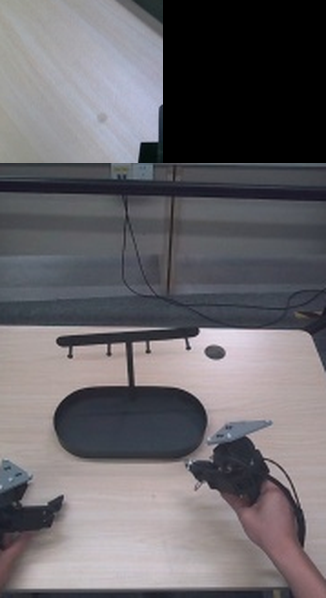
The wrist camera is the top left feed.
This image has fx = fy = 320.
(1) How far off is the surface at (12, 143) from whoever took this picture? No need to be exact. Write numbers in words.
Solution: eight inches
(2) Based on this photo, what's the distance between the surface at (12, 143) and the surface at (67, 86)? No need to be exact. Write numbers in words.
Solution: two inches
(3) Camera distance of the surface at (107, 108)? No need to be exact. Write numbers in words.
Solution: eight inches
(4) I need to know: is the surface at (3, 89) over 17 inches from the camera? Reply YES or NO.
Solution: NO
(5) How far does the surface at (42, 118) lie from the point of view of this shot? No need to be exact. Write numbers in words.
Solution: eight inches
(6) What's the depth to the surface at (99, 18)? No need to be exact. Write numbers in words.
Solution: nine inches
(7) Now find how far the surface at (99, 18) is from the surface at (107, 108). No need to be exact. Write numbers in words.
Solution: three inches
